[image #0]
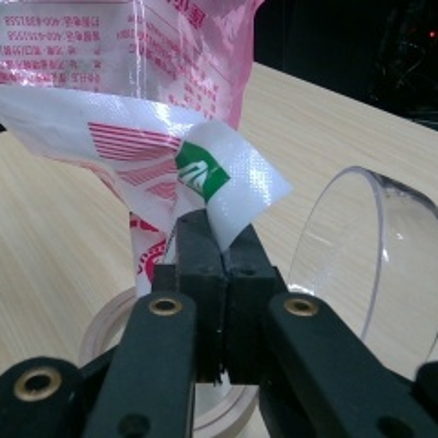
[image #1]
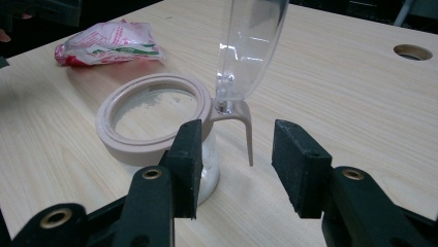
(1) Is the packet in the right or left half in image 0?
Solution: Left
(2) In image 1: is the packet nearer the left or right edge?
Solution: Left
